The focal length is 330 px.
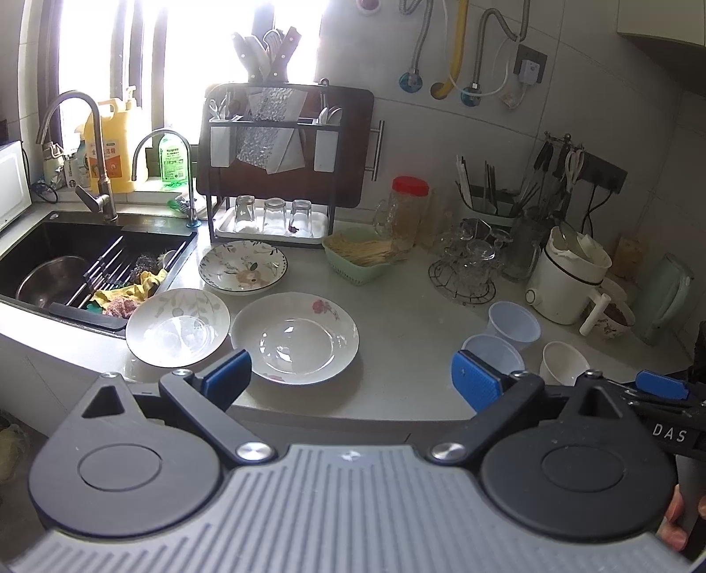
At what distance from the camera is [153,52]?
70.1cm

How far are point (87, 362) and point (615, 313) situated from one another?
3.821 feet

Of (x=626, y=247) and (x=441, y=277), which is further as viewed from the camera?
(x=626, y=247)

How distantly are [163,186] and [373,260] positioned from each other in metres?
0.718

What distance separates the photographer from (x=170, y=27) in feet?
2.168

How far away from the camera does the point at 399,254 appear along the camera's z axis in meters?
0.770

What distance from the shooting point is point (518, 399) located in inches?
3.14

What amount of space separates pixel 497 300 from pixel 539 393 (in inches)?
27.42

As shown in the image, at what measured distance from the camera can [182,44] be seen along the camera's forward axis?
703 mm

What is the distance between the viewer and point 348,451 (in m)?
0.061

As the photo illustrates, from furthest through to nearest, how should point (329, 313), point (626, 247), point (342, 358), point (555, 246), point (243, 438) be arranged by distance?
point (626, 247), point (555, 246), point (329, 313), point (342, 358), point (243, 438)

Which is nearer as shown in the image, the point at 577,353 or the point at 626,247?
the point at 577,353

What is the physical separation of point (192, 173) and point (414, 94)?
0.602 meters

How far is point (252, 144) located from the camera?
63.6cm

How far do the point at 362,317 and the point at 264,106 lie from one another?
46.4 centimetres

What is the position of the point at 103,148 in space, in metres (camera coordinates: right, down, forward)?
(-0.741, -0.384, 0.723)

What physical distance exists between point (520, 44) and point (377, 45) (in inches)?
14.75

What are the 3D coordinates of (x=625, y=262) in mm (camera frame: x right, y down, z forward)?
(1012, -53, 915)

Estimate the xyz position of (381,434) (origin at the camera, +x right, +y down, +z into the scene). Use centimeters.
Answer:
(4.5, 23.5, 45.5)

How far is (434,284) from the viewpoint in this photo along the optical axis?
2.410 ft

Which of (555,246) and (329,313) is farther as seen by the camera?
(555,246)

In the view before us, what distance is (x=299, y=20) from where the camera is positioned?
2.053 ft

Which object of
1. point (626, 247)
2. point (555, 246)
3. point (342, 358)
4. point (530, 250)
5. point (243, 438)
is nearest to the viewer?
point (243, 438)
